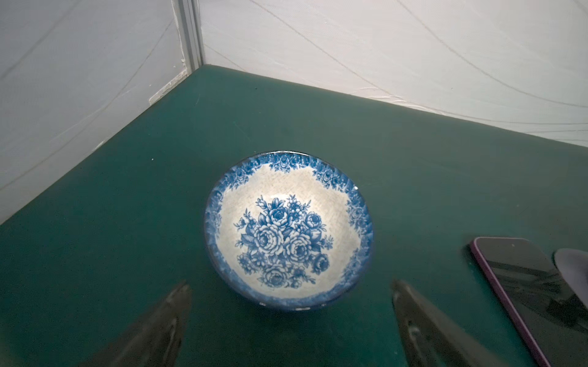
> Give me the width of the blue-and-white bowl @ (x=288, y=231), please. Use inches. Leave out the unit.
4.3
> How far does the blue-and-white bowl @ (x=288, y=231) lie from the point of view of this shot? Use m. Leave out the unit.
0.185
